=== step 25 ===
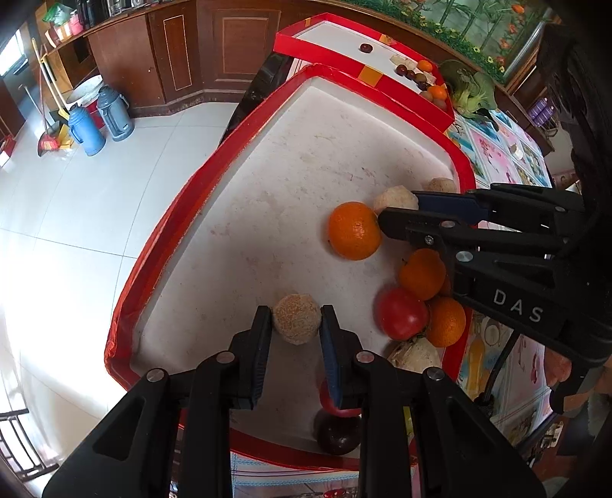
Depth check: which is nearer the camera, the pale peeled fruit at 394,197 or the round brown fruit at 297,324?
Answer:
the round brown fruit
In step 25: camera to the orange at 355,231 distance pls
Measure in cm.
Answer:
roughly 13 centimeters
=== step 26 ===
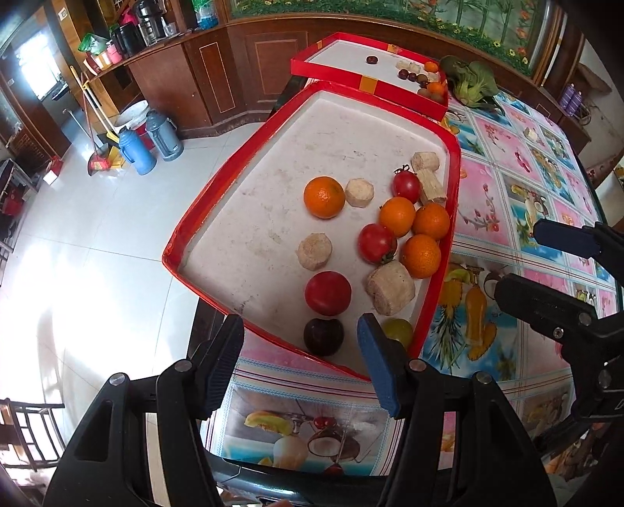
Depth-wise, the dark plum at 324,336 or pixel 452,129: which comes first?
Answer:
the dark plum at 324,336
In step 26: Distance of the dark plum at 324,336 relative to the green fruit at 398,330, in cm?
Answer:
roughly 6 centimeters
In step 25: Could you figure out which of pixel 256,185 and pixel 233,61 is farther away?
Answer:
pixel 233,61
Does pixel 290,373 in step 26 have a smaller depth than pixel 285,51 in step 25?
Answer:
yes
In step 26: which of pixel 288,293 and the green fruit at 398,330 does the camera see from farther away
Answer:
pixel 288,293
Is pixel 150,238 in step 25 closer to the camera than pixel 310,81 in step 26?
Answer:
yes
